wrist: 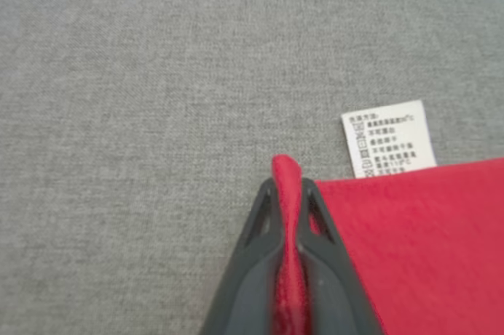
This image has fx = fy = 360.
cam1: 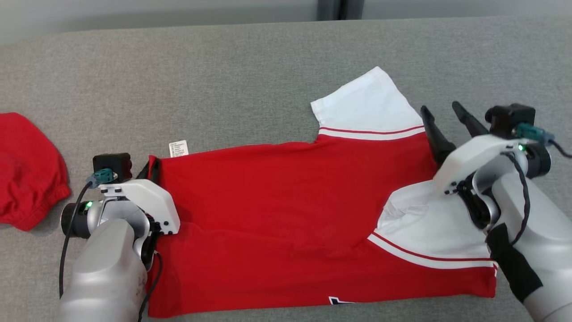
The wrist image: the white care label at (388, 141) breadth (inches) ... 1.1
